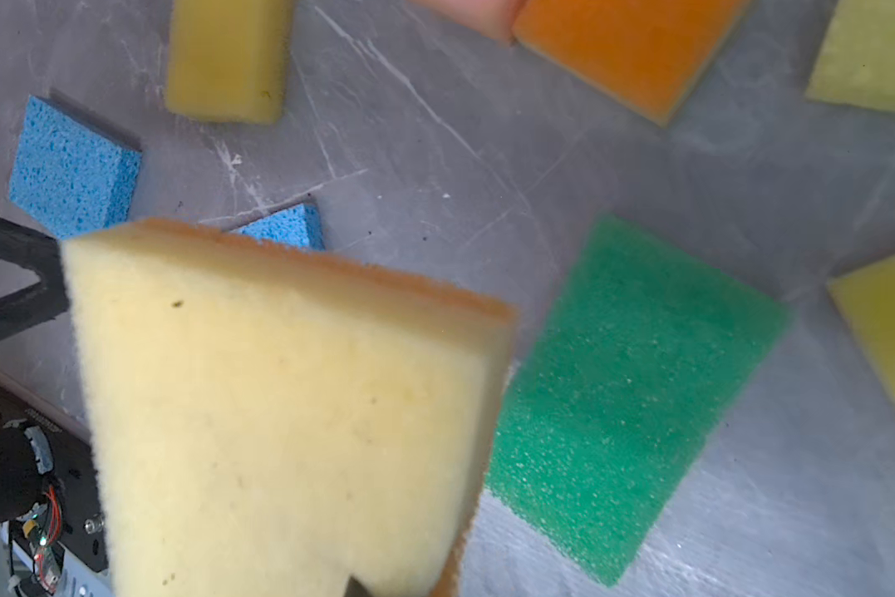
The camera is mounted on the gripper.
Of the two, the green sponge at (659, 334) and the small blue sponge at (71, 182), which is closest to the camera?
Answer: the green sponge
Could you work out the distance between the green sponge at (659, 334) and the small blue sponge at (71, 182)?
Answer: 37.3 cm
